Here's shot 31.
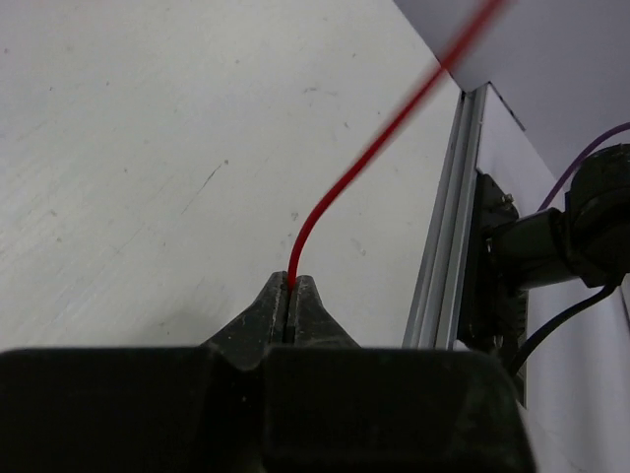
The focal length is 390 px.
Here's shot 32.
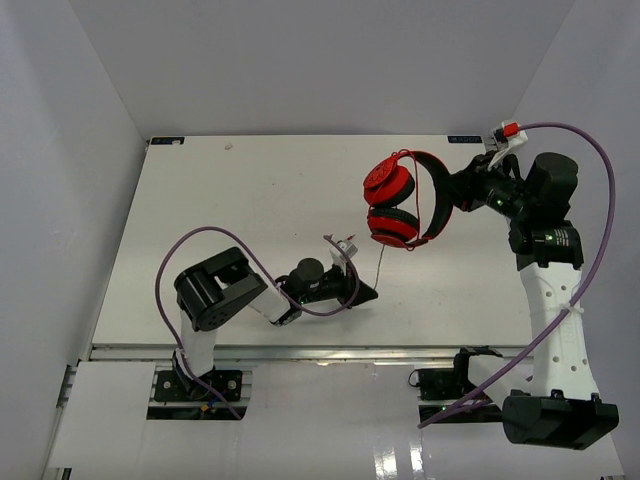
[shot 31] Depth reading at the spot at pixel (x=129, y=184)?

7 inches

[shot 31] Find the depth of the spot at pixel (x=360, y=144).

11 inches

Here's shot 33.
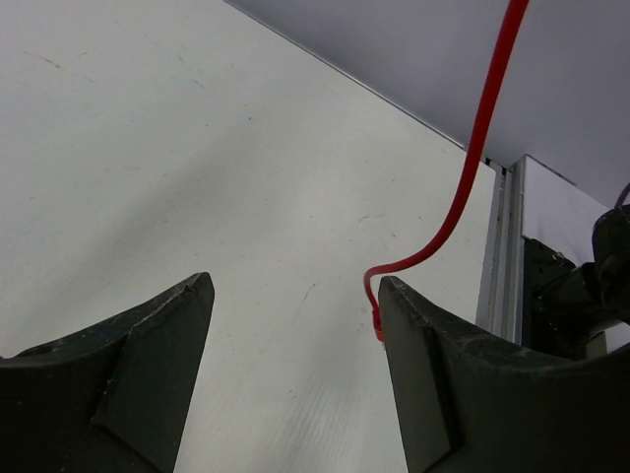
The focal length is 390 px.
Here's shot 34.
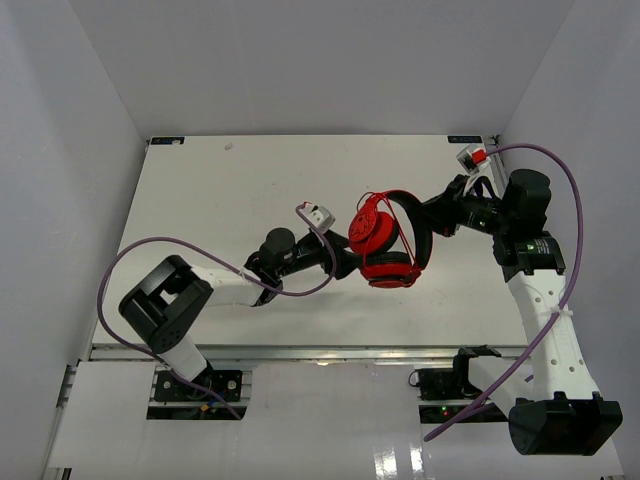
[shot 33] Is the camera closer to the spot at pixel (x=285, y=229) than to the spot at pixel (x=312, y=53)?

yes

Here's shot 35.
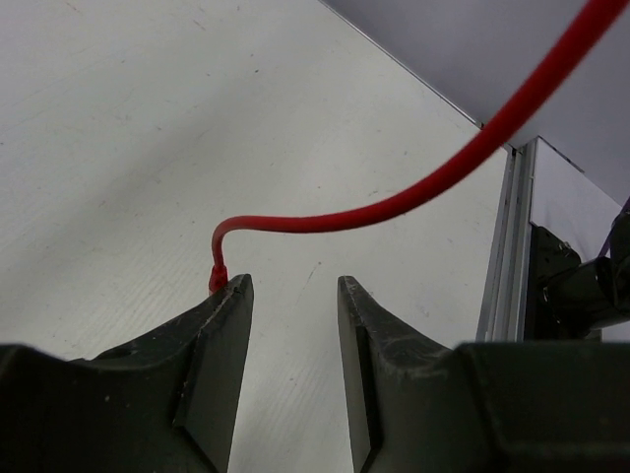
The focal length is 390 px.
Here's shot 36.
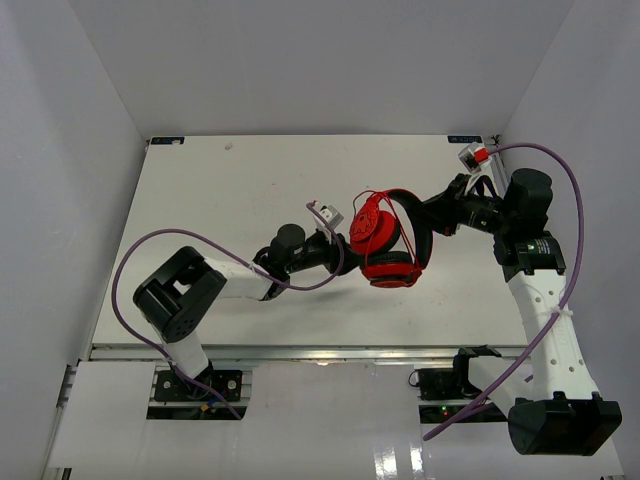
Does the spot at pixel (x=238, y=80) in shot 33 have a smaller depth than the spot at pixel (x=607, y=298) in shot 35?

no

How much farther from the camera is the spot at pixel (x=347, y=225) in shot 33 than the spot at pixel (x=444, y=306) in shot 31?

3 inches

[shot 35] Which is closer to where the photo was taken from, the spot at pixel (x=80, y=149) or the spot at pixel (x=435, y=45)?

the spot at pixel (x=80, y=149)

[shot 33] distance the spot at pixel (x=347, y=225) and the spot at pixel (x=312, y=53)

12 inches

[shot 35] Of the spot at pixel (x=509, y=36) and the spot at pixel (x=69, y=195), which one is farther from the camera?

the spot at pixel (x=509, y=36)

